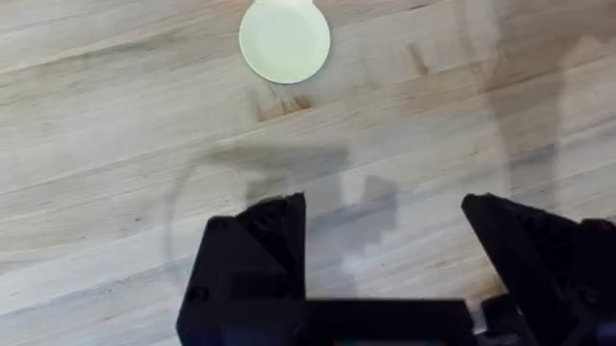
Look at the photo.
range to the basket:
not in view
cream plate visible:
yes
